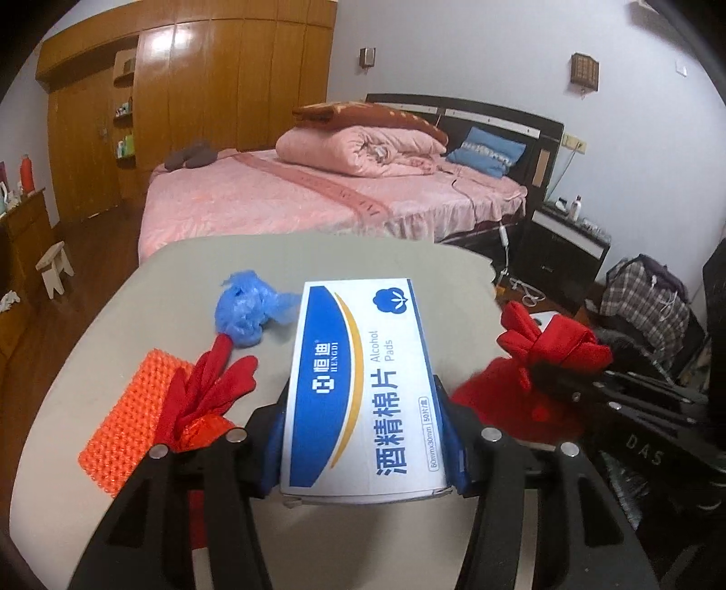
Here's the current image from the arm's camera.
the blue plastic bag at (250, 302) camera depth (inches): 9.7
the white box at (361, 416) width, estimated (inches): 2.1
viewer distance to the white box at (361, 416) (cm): 8.8
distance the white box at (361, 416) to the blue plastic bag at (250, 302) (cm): 19.4
